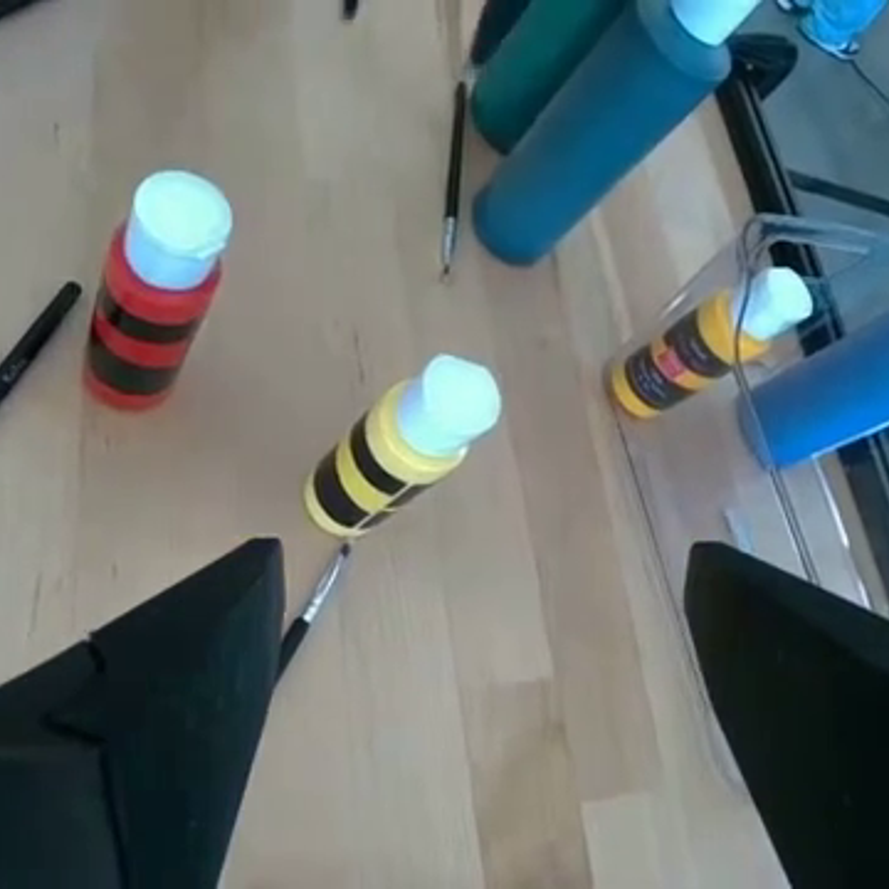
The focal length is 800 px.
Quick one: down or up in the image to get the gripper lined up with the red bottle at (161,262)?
up
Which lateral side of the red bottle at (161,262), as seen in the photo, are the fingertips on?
right
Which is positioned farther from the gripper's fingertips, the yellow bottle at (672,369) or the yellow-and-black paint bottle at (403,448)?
yellow bottle
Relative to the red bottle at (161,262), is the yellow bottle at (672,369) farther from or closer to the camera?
farther
